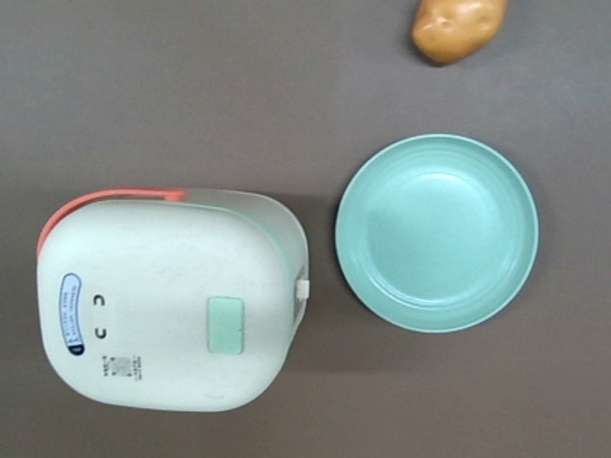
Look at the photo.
estimated width of the button @ x=223, y=325: 2.6 cm
the button @ x=223, y=325 depth value: 41.1 cm
approx. length of the button @ x=223, y=325: 4.2 cm
